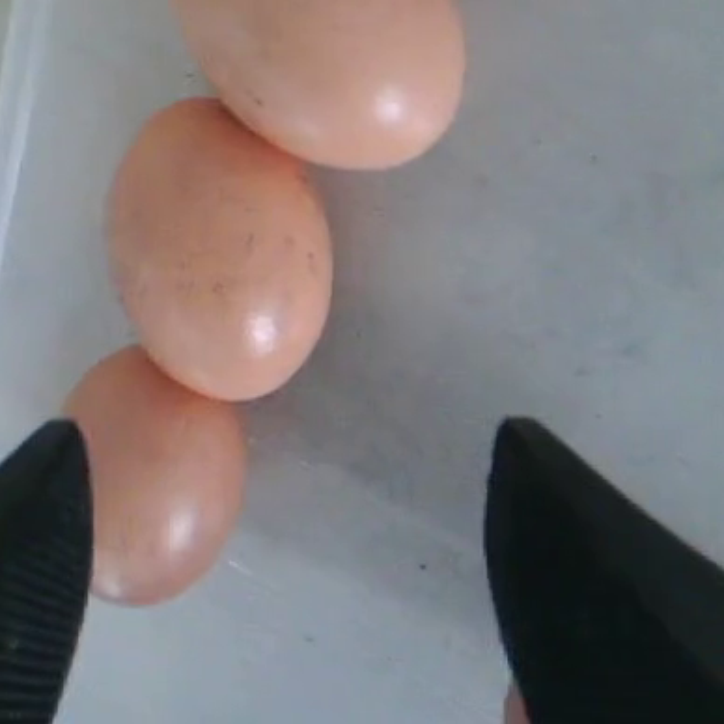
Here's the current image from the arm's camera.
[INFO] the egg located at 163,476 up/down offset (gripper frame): 0.03 m down
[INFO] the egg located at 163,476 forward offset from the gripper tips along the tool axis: 0.05 m
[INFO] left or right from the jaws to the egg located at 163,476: left
